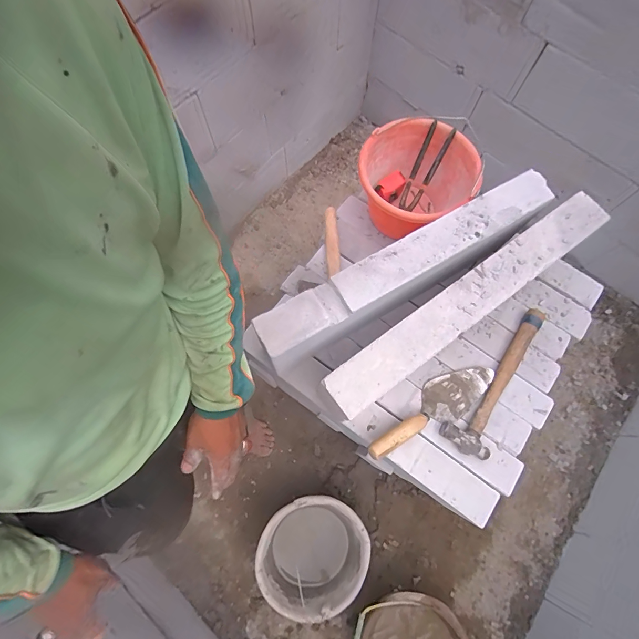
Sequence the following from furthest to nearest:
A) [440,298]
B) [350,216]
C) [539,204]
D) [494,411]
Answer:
[350,216] → [494,411] → [539,204] → [440,298]

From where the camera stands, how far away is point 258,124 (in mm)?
1211

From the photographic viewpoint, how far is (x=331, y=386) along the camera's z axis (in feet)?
1.772

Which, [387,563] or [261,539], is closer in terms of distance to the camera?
[261,539]

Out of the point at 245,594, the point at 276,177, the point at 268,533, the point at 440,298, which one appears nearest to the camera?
the point at 440,298

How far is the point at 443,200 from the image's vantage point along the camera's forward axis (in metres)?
0.812

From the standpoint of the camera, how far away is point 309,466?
1213mm

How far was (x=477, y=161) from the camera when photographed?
70.4 cm

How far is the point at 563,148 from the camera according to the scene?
1.163 metres

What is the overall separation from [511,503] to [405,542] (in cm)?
37.8

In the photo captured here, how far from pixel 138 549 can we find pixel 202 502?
0.564 meters

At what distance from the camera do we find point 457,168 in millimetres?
755

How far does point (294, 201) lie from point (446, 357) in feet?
3.332

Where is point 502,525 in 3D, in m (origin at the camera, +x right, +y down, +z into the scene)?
(0.594, 0.671, 1.177)

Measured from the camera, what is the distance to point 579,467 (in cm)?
121.2

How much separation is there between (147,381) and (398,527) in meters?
1.096

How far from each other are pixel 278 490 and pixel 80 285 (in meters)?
1.124

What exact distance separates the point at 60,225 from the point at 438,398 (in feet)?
2.259

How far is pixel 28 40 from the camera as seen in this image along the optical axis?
163 mm

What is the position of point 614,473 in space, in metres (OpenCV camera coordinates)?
(0.941, 0.490, 1.153)

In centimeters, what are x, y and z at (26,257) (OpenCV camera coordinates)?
(-14.8, -3.1, 18.2)

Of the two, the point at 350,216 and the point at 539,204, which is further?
the point at 350,216

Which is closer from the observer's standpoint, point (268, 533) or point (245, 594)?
point (268, 533)
